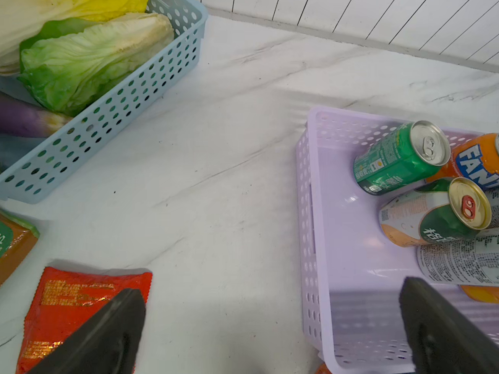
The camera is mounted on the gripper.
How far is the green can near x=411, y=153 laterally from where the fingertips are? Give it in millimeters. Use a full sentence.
To line the gripper up with the green can near x=411, y=153, it needs to move 170 mm right.
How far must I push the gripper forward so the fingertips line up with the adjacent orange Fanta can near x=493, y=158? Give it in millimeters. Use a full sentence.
Looking down the gripper's axis, the fingertips are behind the adjacent orange Fanta can near x=493, y=158 by 212 mm.
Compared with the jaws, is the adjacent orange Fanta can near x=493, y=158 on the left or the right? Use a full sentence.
Compared with the jaws, the adjacent orange Fanta can near x=493, y=158 is off to the right.
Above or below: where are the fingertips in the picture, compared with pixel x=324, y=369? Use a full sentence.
The fingertips appear above pixel x=324, y=369 in the picture.
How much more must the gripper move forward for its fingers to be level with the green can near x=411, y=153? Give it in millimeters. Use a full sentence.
Measured along the approach axis, the fingertips are short of the green can near x=411, y=153 by 190 mm.
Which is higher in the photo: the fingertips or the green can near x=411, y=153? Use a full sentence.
In the photo, the green can near x=411, y=153 appears higher than the fingertips.
